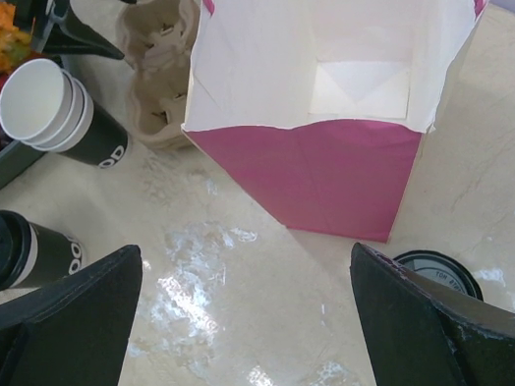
Prompt: Estimate how much forward motion is left before the fingertips draw level with the cup near <8, 251>. No need to be exact.
Response: about 13cm

Prompt: Estimate how much forward motion is left before the fingertips draw level with the bag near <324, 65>. No need to be exact.
Response: about 35cm

Prompt: Horizontal alignment with the cup near <8, 251> requires moving which way, left or right?
Response: left

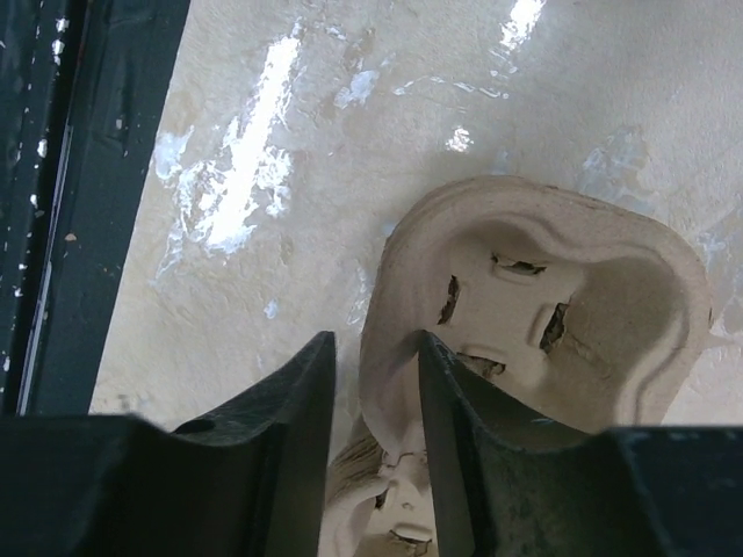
Prompt: Estimate how much forward motion is left before the fingertips draw level with the brown pulp cup carrier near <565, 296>. No need to be exact.
Response: about 3cm

Prompt: Horizontal alignment with the brown pulp cup carrier requires moving which way, left or right?
Response: right

